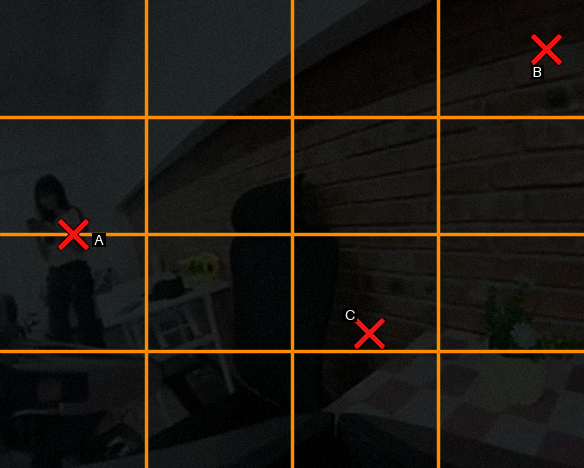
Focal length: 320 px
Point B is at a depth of 1.3 ft.
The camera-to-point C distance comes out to 2.8 ft.
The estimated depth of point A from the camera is 7.2 ft.
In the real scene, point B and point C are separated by 2.5 ft, point to point.
